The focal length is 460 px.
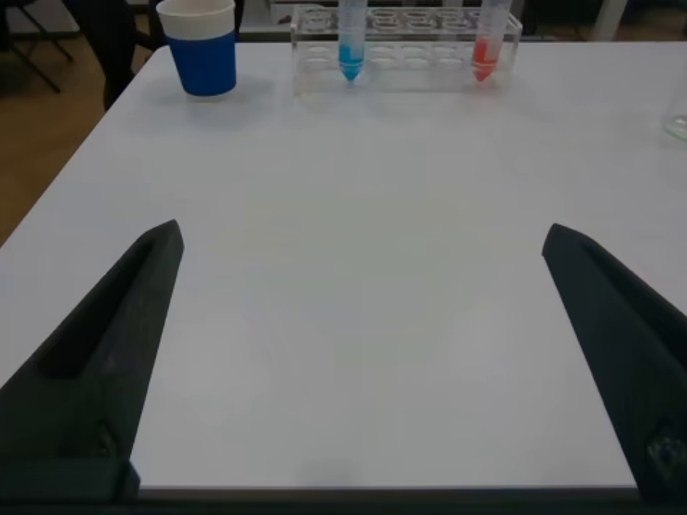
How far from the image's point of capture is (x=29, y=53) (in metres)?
2.542

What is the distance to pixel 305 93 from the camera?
511 mm

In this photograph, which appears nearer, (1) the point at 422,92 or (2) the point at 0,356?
(2) the point at 0,356

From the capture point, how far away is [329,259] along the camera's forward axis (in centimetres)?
32.2

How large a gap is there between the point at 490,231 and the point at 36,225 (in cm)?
34.4

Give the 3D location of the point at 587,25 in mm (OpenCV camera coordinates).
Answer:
(1559, -1487, 2981)

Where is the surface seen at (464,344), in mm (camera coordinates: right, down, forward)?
(71, 51, 274)

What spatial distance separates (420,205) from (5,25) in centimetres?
279.1

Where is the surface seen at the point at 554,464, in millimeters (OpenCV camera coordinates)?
(101, 99, 224)

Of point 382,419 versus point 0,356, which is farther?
point 0,356

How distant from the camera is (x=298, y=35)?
0.487 meters

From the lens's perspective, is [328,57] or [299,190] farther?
[328,57]

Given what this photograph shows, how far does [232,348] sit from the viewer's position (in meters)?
0.268

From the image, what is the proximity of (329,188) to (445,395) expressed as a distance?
0.657 ft

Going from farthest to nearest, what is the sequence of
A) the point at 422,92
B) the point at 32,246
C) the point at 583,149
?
the point at 422,92 > the point at 583,149 > the point at 32,246

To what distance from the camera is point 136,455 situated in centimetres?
22.1

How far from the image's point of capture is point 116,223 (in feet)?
1.137

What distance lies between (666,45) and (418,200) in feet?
1.715

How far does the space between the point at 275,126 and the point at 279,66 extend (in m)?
0.152

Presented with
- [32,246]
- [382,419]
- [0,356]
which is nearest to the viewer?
[382,419]

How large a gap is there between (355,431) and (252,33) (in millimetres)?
2055

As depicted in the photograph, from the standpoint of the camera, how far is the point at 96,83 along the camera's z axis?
89.68 inches

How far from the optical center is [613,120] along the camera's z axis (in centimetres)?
47.9
